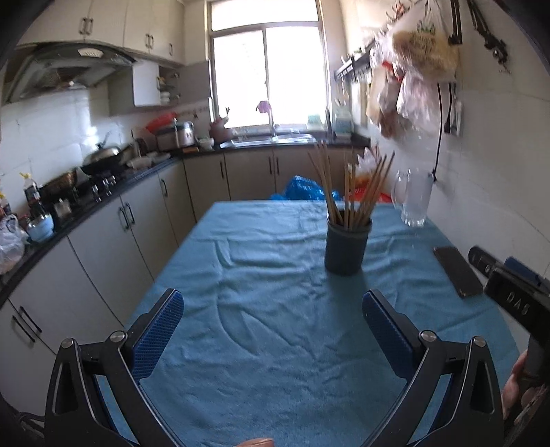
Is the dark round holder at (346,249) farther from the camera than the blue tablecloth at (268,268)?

no

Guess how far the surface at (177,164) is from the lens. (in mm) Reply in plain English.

The range from the camera to the surface at (177,164) is 1435 mm.

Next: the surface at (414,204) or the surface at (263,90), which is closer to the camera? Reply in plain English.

Out of the surface at (414,204) and the surface at (263,90), closest to the camera is the surface at (414,204).

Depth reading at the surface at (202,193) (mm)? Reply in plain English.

The depth of the surface at (202,193) is 1663 mm.

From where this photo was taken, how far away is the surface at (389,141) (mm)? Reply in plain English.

The depth of the surface at (389,141) is 1005 mm.

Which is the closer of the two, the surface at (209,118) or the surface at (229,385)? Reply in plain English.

Between the surface at (229,385) and the surface at (209,118), the nearer to the camera turns out to be the surface at (229,385).

